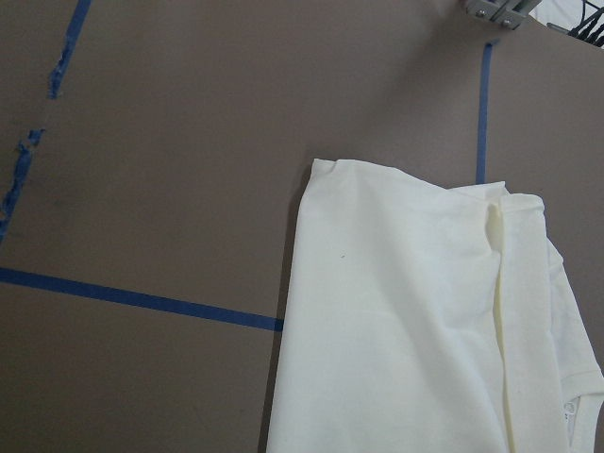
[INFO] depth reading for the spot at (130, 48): 15 inches
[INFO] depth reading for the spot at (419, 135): 17 inches
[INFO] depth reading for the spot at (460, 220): 17 inches
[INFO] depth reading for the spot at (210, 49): 16 inches
